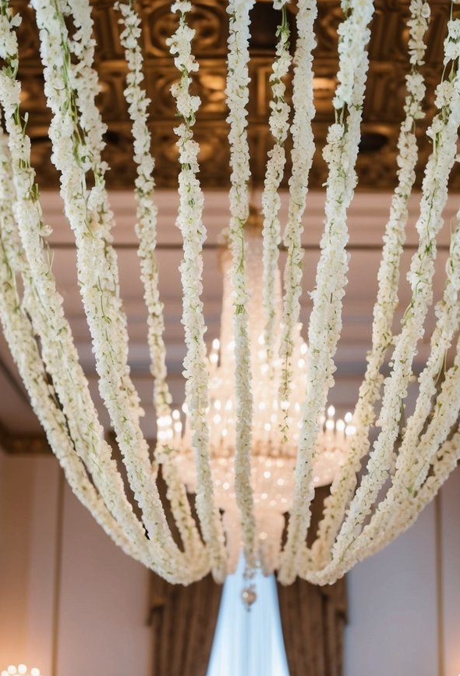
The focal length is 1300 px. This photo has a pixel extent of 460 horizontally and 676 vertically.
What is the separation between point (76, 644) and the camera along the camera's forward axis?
1780cm

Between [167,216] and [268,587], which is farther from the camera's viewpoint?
[268,587]

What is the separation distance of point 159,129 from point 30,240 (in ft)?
15.4

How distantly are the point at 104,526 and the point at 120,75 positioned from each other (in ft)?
10.9

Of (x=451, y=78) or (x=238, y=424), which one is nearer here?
(x=451, y=78)

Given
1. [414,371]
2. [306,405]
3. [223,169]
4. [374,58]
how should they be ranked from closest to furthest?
1. [306,405]
2. [374,58]
3. [223,169]
4. [414,371]

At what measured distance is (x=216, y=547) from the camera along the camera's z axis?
8437mm

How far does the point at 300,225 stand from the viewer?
5811 mm

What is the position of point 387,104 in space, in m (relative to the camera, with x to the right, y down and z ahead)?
(1.19, -1.76, 9.74)

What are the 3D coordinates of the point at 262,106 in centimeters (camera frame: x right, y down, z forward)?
(25, -176, 987)

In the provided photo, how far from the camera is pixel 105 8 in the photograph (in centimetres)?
840

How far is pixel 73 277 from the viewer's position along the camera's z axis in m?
13.2

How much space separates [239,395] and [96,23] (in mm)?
3241

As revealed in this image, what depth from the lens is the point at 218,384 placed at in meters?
9.79

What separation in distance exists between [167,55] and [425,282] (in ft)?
12.6

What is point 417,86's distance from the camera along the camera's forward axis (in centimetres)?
550

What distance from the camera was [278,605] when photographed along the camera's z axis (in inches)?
694

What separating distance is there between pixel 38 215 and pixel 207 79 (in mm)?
3974

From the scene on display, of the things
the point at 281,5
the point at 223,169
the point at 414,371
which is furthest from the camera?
the point at 414,371

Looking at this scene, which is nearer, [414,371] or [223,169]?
[223,169]

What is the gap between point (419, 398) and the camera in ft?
22.1

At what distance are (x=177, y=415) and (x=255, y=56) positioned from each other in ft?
9.53

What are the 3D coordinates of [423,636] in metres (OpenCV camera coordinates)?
(2.67, 4.11, 17.86)
